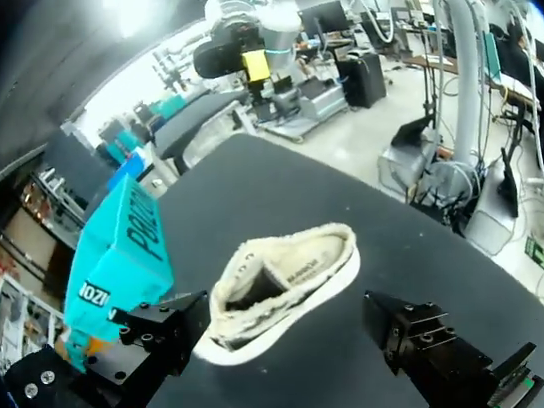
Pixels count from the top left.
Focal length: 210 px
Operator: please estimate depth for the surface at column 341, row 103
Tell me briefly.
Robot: From the lens, the surface at column 341, row 103 is about 192.4 centimeters away.
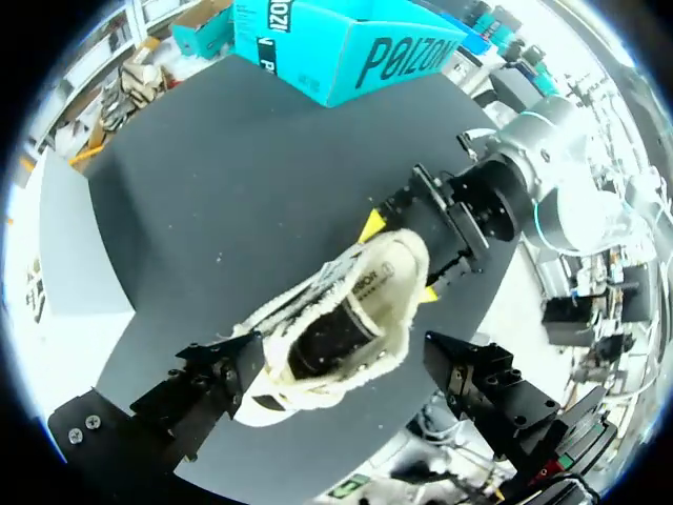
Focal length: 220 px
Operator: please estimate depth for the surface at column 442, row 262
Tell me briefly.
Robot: From the lens, the surface at column 442, row 262 is about 28.4 centimeters away.
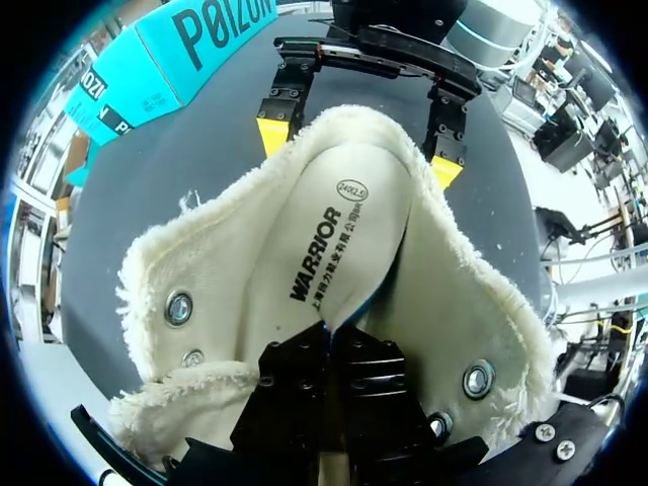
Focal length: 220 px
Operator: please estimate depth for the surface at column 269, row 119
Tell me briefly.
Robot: From the lens, the surface at column 269, row 119 is about 11.1 centimeters away.
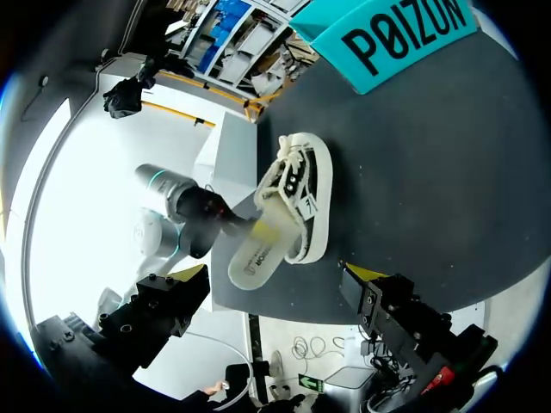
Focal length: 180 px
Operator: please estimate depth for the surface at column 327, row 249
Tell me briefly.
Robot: From the lens, the surface at column 327, row 249 is about 30.0 centimeters away.
